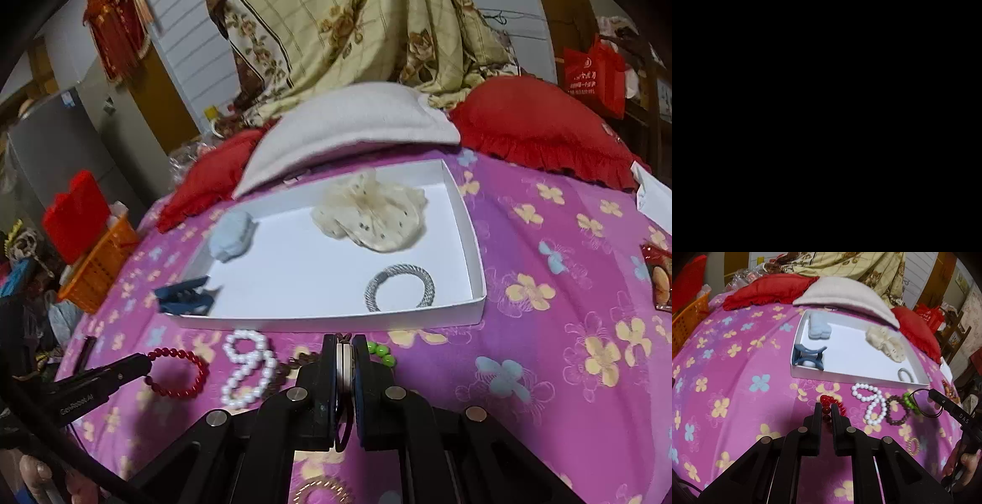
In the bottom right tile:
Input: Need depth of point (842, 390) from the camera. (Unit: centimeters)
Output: About 20.3 cm.
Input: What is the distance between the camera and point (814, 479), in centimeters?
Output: About 11.6 cm.
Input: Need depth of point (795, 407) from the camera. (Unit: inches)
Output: About 6.7 in.
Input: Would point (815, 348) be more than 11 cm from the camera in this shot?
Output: Yes.
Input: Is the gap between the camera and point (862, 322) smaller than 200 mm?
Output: No.
